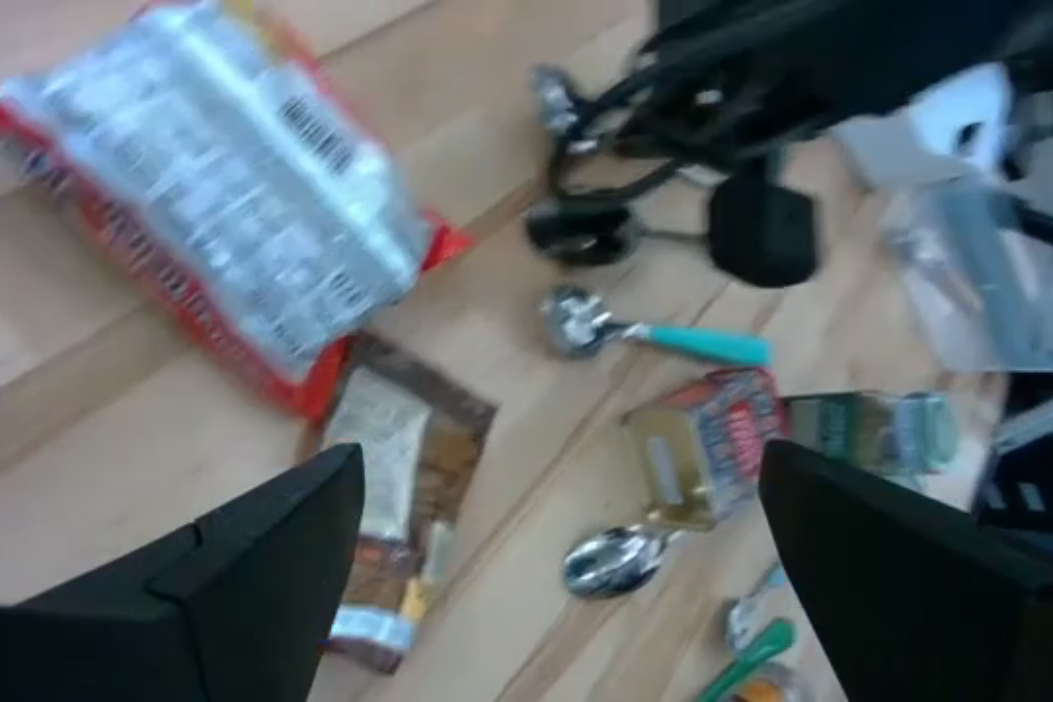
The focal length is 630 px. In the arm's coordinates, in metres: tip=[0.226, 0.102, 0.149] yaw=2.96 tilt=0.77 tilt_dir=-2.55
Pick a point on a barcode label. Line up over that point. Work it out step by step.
Barcode label: pixel (328, 143)
Spot straight below the gripper: (293, 463)
Gap right in the image ≈ -0.004 m
Gap up in the image ≈ 0.115 m
Image right, in the arm's axes = (cos(yaw), sin(yaw)) = (cos(2.96), sin(2.96)) = (-0.984, 0.181)
Image up, in the arm's axes = (-sin(yaw), cos(yaw)) = (-0.181, -0.984)
Move = gap right · image right + gap up · image up = -0.004 · (-0.984, 0.181) + 0.115 · (-0.181, -0.984) = (-0.017, -0.114) m
Goal = tip + move = (0.226, 0.102) + (-0.017, -0.114) = (0.209, -0.012) m
Length of the move = √((-0.017)² + (-0.114)²) = 0.115 m
Lined up already (within 0.02 m)? 0.115 ≥ 0.02, so no
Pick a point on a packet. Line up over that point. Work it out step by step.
Packet: pixel (188, 139)
Spot straight below the gripper: (293, 463)
Gap right in the image ≈ -0.050 m
Gap up in the image ≈ 0.097 m
Image right, in the arm's axes = (cos(yaw), sin(yaw)) = (cos(2.96), sin(2.96)) = (-0.984, 0.181)
Image up, in the arm's axes = (-sin(yaw), cos(yaw)) = (-0.181, -0.984)
Move = gap right · image right + gap up · image up = -0.050 · (-0.984, 0.181) + 0.097 · (-0.181, -0.984) = (0.032, -0.104) m
Goal = tip + move = (0.226, 0.102) + (0.032, -0.104) = (0.258, -0.002) m
Length of the move = √(0.032² + (-0.104)²) = 0.109 m
Lined up already (within 0.02 m)? 0.109 ≥ 0.02, so no
